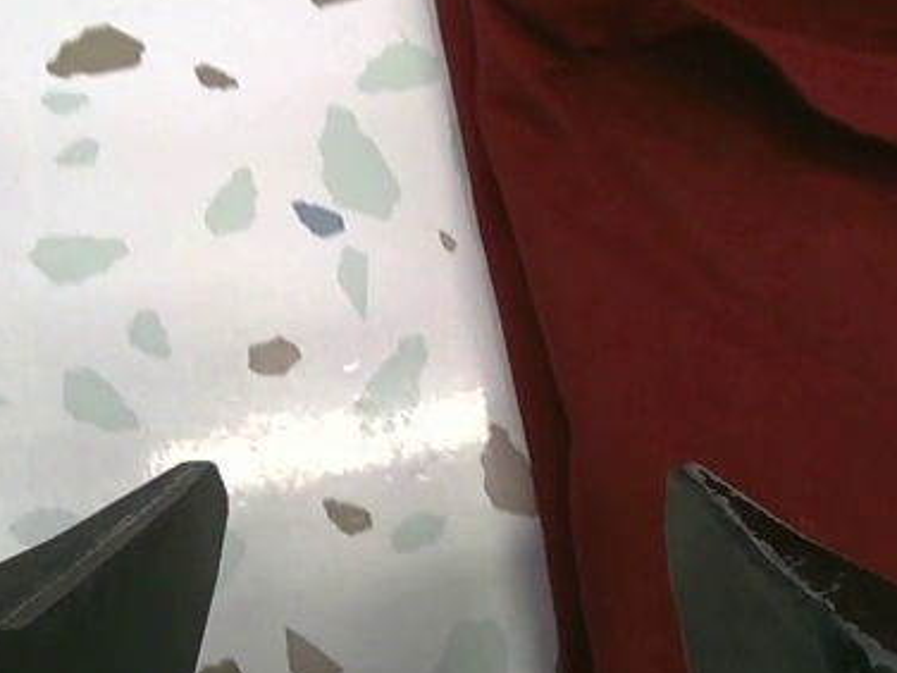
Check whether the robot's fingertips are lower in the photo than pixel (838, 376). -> yes
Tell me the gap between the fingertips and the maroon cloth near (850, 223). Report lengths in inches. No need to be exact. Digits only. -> 6
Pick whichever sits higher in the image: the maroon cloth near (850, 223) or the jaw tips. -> the maroon cloth near (850, 223)
